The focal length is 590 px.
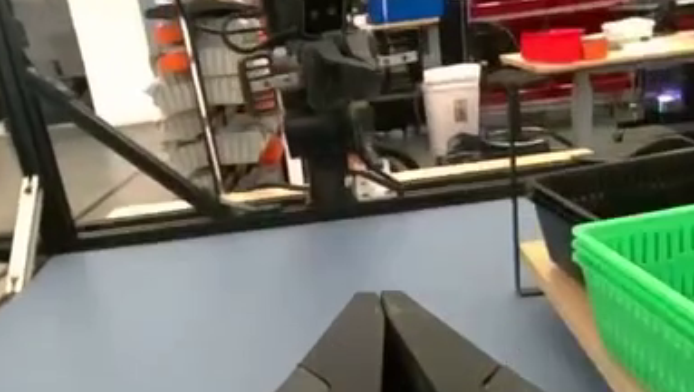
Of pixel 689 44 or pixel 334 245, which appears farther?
pixel 689 44

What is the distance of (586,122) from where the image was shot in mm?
2838

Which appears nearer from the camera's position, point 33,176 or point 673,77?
point 33,176

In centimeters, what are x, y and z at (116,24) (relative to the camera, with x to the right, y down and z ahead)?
(-159.3, -118.1, 401.2)

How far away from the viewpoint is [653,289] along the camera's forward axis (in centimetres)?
26.3

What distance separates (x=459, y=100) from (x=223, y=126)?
1568 millimetres

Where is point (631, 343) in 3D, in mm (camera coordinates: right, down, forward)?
(146, 76, 306)

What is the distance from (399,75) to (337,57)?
9.5cm

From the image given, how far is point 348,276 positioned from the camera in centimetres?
59.3

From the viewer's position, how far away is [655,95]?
3.586 metres

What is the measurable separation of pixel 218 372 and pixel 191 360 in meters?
0.037

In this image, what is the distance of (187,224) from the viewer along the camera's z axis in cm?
74.0

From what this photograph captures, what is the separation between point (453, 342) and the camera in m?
0.082

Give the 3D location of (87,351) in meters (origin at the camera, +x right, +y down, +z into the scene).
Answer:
(-0.233, 0.139, 0.510)

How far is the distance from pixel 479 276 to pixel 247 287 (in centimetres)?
22.9

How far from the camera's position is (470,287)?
54.1 cm

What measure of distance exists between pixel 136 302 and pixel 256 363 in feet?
0.638

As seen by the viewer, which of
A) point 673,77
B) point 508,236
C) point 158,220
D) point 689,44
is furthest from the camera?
point 673,77

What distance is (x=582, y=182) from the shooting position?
48.4cm

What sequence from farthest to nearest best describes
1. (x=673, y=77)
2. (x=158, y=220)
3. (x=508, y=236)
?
(x=673, y=77), (x=158, y=220), (x=508, y=236)

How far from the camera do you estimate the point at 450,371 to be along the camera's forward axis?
7.3 centimetres

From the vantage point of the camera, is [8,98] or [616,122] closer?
[8,98]

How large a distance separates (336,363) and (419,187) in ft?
2.327
